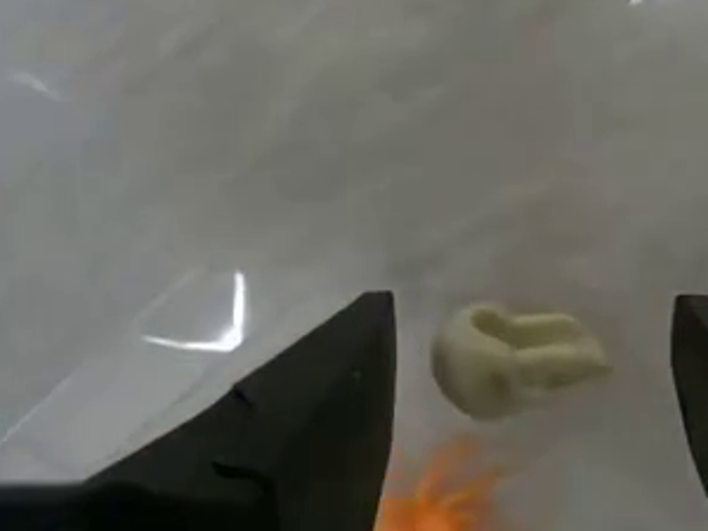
Prompt: In a selfie-style mirrored version of this photo, is the small tan trinket seen at (x=515, y=359) on the right side?
Response: no

Prompt: If the screen darkens row by row starting at the bottom, which of the orange trinket seen at (x=442, y=522) or the small tan trinket seen at (x=515, y=359) goes dark first?
Response: the orange trinket

